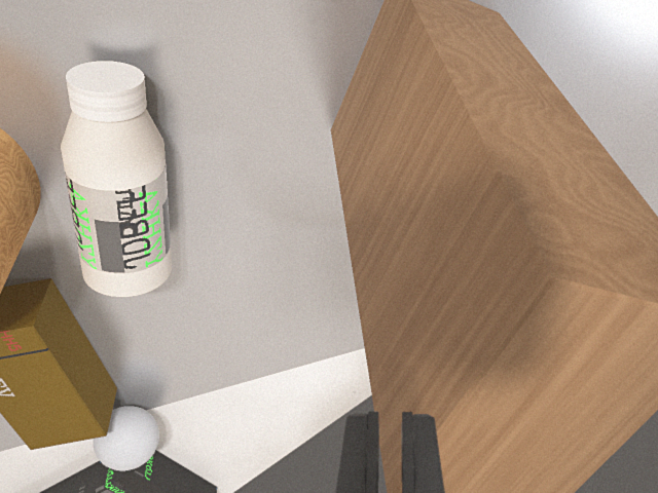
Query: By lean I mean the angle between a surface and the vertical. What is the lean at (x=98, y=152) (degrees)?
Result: 67°.
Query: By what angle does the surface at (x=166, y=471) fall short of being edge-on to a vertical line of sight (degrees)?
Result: 0°.
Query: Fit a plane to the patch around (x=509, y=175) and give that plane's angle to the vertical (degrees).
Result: 0°.
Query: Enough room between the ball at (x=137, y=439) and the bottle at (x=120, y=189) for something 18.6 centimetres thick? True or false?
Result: False.
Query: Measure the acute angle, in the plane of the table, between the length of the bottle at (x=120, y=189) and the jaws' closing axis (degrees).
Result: 81°.
